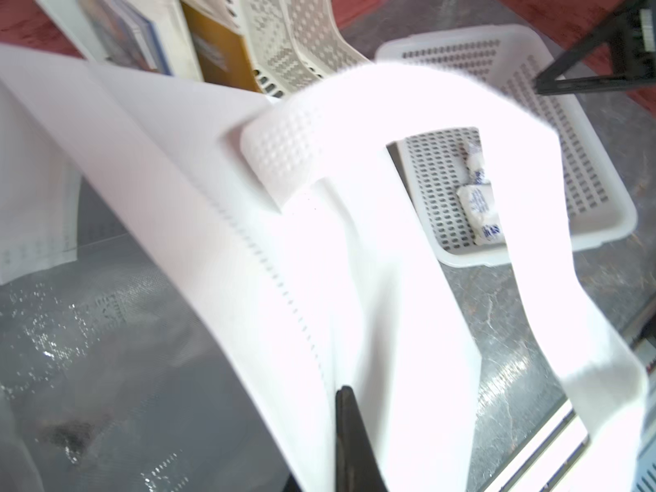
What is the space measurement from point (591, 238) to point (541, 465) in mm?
273

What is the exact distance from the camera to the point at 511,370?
375 mm

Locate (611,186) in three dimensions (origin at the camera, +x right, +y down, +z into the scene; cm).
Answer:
(39.4, -7.7, 37.3)

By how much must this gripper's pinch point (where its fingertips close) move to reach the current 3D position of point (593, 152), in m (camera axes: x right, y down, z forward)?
(0.395, -0.181, 0.306)

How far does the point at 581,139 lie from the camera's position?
1.364 ft

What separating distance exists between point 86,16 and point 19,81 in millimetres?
407

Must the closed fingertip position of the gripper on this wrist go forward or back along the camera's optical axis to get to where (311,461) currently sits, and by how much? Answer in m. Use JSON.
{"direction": "back", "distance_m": 0.032}

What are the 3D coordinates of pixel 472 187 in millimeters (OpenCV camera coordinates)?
(235, -89, 440)

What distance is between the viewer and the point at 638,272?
1.350ft

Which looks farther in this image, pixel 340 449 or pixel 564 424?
pixel 564 424

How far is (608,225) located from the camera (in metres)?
0.332

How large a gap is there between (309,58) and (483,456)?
603 millimetres

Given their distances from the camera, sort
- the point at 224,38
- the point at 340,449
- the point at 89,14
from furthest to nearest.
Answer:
1. the point at 89,14
2. the point at 224,38
3. the point at 340,449

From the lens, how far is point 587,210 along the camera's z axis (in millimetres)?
386

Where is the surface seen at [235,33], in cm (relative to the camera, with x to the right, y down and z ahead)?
(-8.6, -18.7, 25.9)

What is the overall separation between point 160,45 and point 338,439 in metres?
0.337

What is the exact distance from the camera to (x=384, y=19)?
1.901ft

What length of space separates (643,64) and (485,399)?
1.183 ft

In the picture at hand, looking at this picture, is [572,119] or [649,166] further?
[649,166]

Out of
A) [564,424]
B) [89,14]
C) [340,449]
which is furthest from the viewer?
[564,424]

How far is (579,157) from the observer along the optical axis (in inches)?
16.76

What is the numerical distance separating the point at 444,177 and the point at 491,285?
0.179 metres

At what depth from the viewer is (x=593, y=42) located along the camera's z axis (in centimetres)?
21.3

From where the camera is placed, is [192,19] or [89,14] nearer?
[192,19]

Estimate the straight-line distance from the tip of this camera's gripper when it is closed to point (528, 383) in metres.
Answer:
0.406

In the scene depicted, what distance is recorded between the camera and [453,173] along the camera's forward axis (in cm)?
46.1

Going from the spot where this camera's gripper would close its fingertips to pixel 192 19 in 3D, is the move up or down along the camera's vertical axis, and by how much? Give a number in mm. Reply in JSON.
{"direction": "up", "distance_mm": 271}
